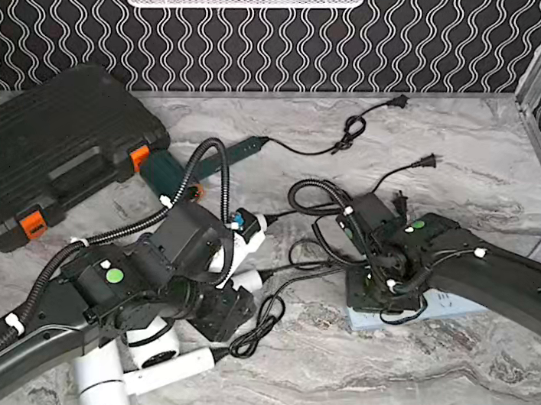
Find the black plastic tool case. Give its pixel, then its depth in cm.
(18, 163), 102.4 cm
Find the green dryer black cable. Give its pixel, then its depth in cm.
(354, 126), 117.4 cm
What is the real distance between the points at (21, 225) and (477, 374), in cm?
76.1
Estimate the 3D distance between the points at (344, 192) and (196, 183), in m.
0.272
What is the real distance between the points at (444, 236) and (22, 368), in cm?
45.1
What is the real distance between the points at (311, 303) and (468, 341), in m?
0.249
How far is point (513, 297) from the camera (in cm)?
53.3
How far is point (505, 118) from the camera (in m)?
1.194
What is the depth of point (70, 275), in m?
0.521
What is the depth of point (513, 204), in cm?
105.8
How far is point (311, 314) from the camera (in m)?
0.917
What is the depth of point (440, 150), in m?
1.128
